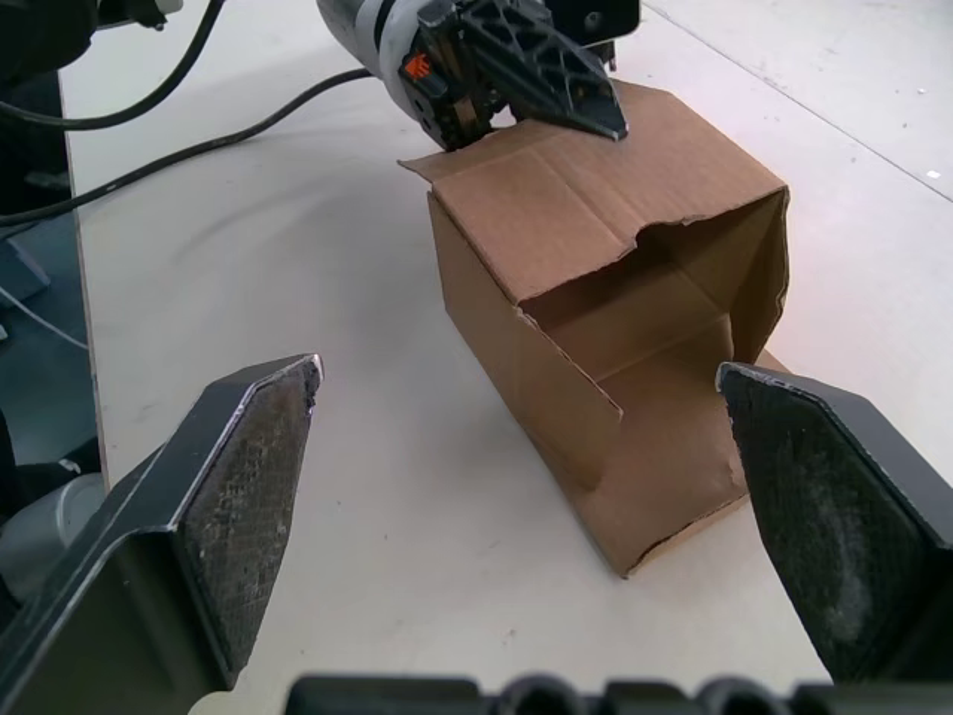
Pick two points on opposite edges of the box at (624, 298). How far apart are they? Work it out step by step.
True size ≈ 11.9 cm
Edge pixels: (494, 382), (786, 195)
Apparent size = √((786 - 494)² + (382 - 195)²) = 347 px
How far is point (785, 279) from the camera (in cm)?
18.9
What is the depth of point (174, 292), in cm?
28.8
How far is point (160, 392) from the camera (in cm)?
25.5
